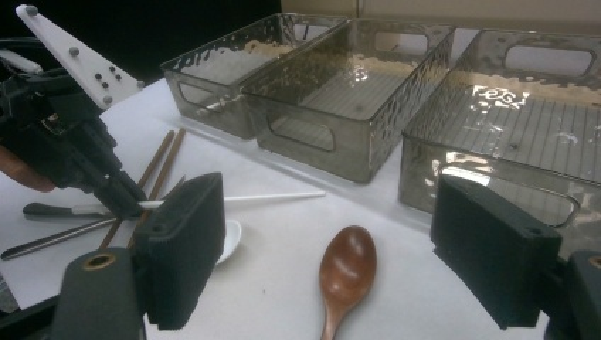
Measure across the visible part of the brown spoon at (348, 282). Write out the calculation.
True span ≈ 3.8 cm
Opposite edges: (319, 282), (372, 282)
Span in the image = 372 - 319 = 53 px
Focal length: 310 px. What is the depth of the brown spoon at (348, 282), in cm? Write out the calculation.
Depth = focal length · true span / span in the image = 310 · 3.8 / 53 = 22.2 cm
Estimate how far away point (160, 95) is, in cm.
52.9
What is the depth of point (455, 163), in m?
0.225
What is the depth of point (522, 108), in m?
0.371
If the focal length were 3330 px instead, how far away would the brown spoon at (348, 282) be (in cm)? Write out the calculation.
Depth = focal length · true span / span in the image = 3330 · 3.8 / 53 = 238.8 cm
